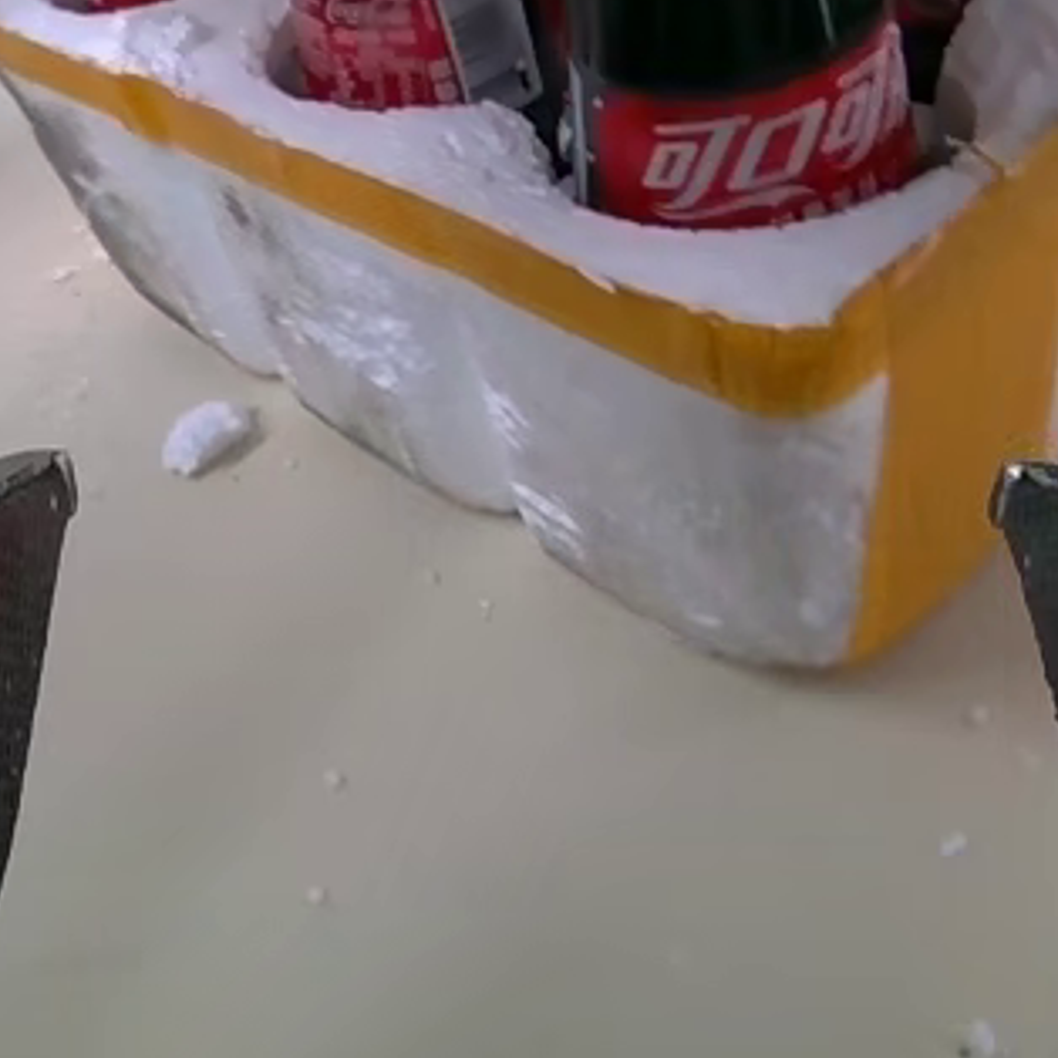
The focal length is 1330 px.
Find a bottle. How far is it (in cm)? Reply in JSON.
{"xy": [742, 102], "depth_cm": 18.1}
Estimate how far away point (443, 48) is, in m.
0.24
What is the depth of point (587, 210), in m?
0.20
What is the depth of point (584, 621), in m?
0.27
